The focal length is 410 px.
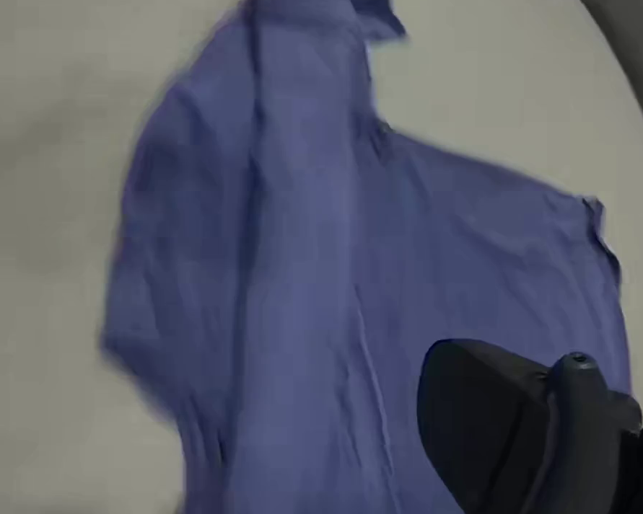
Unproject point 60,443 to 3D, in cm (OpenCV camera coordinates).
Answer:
(-10.8, 9.4, 15.3)

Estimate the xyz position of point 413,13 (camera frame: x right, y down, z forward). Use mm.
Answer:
(114, -250, 389)

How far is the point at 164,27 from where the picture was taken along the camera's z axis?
0.230 meters

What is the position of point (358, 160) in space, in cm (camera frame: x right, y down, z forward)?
(2.6, -6.4, 27.7)

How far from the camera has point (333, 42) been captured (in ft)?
0.921

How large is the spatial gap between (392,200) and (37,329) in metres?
0.230

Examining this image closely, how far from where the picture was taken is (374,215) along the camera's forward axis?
274mm

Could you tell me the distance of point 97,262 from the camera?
180 millimetres

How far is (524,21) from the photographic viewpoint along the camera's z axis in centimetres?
56.8

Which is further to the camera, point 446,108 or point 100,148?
point 446,108

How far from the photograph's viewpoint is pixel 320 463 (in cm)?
20.7

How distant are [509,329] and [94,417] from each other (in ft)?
0.720

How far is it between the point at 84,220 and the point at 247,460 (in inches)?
5.67

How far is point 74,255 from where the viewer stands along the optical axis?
0.174m

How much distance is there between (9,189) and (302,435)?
19.5 centimetres

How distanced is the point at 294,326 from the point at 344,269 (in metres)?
0.047

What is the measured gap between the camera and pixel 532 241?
35.2 cm

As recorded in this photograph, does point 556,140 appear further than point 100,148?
Yes

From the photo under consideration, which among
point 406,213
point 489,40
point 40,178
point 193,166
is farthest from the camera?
point 489,40

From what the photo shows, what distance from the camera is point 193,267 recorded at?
0.201m

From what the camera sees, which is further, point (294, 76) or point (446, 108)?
point (446, 108)

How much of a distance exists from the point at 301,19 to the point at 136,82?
140 mm

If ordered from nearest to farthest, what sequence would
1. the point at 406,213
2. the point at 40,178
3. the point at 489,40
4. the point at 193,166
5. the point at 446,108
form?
1. the point at 40,178
2. the point at 193,166
3. the point at 406,213
4. the point at 446,108
5. the point at 489,40
